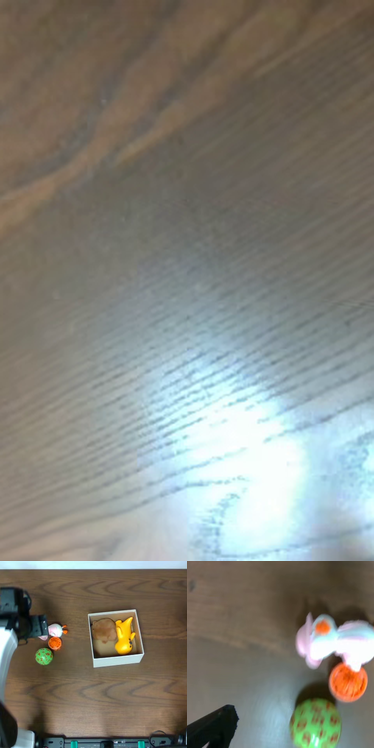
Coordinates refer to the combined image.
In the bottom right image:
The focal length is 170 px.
**What's the camera's distance to the bird at (343,643)? I need it in mm.**
194 millimetres

**The spot at pixel (216,734) — depth? I need it in mm.**
85 millimetres

**From this vantage point, how far off is the spot at pixel (205,655)? I need it in mm.**
264 millimetres

